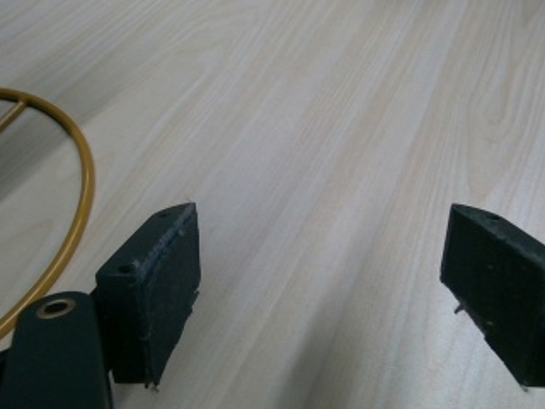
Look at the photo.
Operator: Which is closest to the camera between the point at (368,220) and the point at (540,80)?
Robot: the point at (368,220)
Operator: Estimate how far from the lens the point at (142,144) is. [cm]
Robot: 19.0 centimetres
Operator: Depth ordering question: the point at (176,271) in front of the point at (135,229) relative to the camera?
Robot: yes
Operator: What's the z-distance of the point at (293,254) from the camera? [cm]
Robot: 15.7 centimetres
